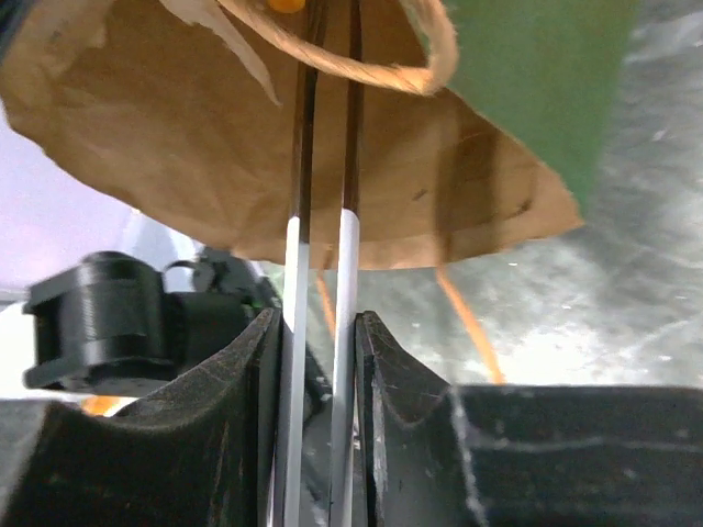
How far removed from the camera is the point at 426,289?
270mm

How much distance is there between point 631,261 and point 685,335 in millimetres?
34

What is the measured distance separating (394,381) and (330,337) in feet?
0.780

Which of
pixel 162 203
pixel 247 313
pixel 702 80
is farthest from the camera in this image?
pixel 247 313

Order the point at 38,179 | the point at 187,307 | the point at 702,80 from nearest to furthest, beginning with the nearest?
the point at 702,80 → the point at 187,307 → the point at 38,179

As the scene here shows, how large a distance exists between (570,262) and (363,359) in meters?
0.145

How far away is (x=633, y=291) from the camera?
196 mm

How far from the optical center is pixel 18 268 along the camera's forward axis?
1.866 feet

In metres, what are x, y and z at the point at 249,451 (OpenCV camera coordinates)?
(-0.019, 0.036, 0.090)

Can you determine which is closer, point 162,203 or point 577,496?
point 577,496

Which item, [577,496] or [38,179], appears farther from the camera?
[38,179]

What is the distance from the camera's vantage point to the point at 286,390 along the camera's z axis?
12.9cm

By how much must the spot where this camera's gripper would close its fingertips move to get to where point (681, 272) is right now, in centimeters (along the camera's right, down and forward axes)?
(13.6, -1.4, 3.5)

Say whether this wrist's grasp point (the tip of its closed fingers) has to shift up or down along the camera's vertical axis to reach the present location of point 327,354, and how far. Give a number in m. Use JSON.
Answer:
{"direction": "down", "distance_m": 0.043}

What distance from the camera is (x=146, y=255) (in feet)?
1.849

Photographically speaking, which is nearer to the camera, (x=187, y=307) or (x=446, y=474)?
(x=446, y=474)

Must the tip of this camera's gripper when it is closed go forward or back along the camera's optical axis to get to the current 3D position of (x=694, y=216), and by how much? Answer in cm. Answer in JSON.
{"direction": "forward", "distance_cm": 3.3}

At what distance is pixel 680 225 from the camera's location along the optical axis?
0.185m

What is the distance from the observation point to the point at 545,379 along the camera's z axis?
21.9cm

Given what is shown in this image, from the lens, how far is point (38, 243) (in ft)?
1.846

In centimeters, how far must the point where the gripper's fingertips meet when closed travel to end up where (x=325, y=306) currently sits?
17.8

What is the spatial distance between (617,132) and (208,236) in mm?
205

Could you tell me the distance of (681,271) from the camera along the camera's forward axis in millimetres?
185

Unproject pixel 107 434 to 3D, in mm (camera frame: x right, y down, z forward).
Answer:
(-22, 15, 42)

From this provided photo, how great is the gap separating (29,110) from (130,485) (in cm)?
20.7

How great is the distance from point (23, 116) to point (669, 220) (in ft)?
0.876

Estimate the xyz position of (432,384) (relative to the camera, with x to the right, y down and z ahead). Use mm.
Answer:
(14, 22, 86)
